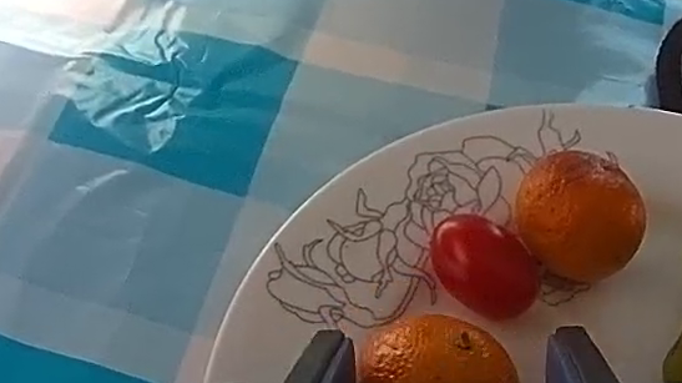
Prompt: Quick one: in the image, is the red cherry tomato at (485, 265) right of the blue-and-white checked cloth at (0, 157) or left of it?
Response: right

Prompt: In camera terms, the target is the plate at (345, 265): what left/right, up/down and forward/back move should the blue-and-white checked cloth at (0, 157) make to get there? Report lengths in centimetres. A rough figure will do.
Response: right by 9, down by 2, back by 1

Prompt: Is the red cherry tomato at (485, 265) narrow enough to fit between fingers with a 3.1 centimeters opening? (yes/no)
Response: yes

